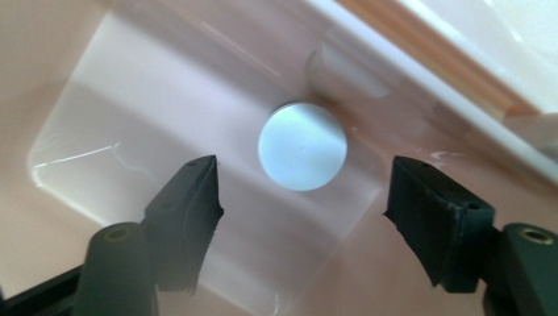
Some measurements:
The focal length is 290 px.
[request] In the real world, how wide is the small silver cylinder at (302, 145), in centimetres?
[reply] 4.0 centimetres
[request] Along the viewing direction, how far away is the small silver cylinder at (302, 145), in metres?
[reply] 0.130 metres
